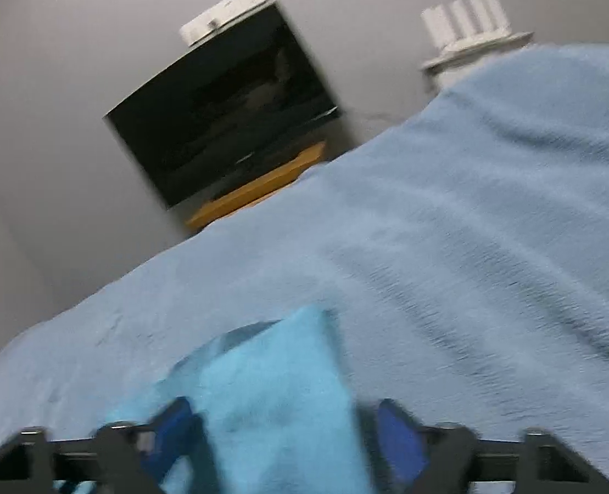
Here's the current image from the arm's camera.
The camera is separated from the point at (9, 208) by 75.1 in.
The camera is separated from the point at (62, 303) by 83.1 in.
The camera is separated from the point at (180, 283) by 19.4 in.
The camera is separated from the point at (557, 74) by 15.3 in.
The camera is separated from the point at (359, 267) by 11.8 in.
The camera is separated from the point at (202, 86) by 55.0 in.
